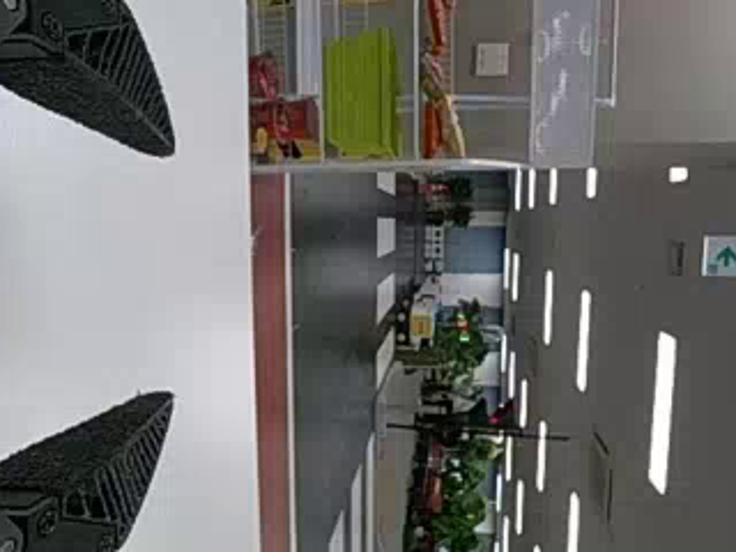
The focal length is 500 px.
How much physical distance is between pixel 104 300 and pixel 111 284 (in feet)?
0.04

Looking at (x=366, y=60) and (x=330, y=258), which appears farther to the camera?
(x=330, y=258)

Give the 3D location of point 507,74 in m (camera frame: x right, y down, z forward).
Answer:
(0.556, -0.806, 1.982)

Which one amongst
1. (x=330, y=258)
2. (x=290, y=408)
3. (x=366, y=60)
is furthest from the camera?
(x=330, y=258)

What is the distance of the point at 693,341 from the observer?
11.609 ft

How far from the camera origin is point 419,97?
1.45 metres

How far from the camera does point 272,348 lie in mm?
3153

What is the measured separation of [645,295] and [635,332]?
403mm

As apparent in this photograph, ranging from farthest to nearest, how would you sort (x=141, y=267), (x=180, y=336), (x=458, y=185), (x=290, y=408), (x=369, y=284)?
(x=458, y=185), (x=369, y=284), (x=290, y=408), (x=180, y=336), (x=141, y=267)

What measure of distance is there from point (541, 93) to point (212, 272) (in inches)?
54.83

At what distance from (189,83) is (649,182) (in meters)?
4.73

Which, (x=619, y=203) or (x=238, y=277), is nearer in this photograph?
(x=238, y=277)

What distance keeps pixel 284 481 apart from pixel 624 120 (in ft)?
9.66

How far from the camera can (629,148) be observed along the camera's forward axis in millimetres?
2021

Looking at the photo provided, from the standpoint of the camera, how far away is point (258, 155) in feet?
5.26

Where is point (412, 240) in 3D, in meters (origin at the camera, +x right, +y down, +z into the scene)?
(0.806, -0.642, 8.995)

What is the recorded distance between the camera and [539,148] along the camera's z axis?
1.57 meters

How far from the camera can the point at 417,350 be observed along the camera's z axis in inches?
353.29

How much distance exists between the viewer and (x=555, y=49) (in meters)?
1.52

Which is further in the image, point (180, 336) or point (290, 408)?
point (290, 408)

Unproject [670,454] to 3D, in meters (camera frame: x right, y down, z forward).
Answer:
(2.363, 1.395, 3.863)

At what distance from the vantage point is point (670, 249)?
3.88m

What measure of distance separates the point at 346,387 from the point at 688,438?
296.0cm
